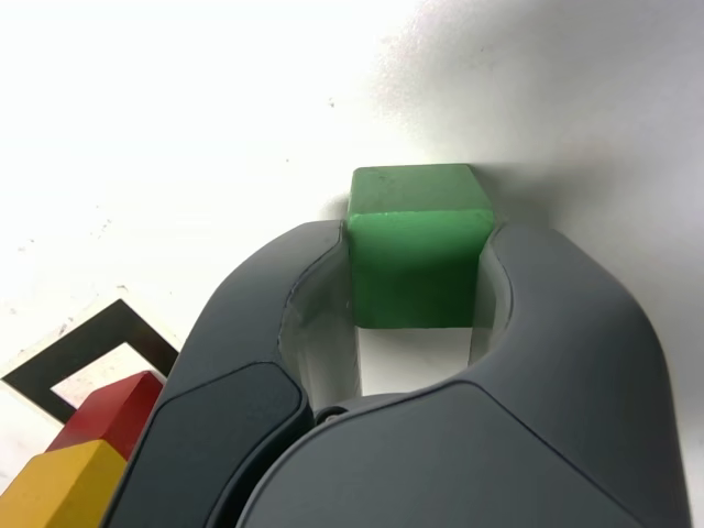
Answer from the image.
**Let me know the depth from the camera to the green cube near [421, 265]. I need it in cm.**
11.5 cm.

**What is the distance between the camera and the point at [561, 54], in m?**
0.129 m.

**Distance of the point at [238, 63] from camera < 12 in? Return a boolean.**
True

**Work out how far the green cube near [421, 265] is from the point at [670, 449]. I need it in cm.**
6.9 cm.

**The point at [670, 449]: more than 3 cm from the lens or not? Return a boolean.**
True

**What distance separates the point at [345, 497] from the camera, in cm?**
5.2 cm.

